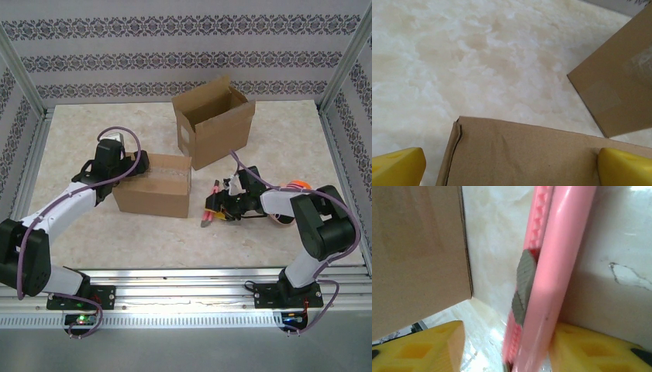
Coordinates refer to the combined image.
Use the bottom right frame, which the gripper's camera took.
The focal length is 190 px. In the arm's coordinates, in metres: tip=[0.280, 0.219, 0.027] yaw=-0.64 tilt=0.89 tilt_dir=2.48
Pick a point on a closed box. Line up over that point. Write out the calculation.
Closed box: at (404, 236)
Going straight down, the gripper lands at: (535, 313)
Error right in the image ~ -0.062 m
Error up in the image ~ 0.037 m
Image right, in the arm's axes = (cos(yaw), sin(yaw)) = (cos(-0.64), sin(-0.64)) = (0.802, -0.597)
Image up, in the arm's axes = (-sin(yaw), cos(yaw)) = (0.597, 0.802)
Move = error right * image right + error up * image up = -0.062 * (0.802, -0.597) + 0.037 * (0.597, 0.802) = (-0.028, 0.067) m
Target = tip + move = (0.280, 0.219) + (-0.028, 0.067) = (0.252, 0.286) m
Distance to move = sqrt((-0.028)**2 + 0.067**2) = 0.073 m
Already lined up (within 0.02 m)? 0.073 >= 0.02, so no
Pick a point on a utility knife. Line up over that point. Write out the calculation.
Utility knife: at (555, 251)
Going straight down, the gripper lands at: (535, 313)
Error right in the image ~ 0.021 m
Error up in the image ~ 0.048 m
Image right, in the arm's axes = (cos(yaw), sin(yaw)) = (cos(-0.64), sin(-0.64)) = (0.802, -0.597)
Image up, in the arm's axes = (-sin(yaw), cos(yaw)) = (0.597, 0.802)
Move = error right * image right + error up * image up = 0.021 * (0.802, -0.597) + 0.048 * (0.597, 0.802) = (0.045, 0.026) m
Target = tip + move = (0.280, 0.219) + (0.045, 0.026) = (0.325, 0.245) m
Distance to move = sqrt(0.045**2 + 0.026**2) = 0.052 m
Already lined up (within 0.02 m)? 0.052 >= 0.02, so no
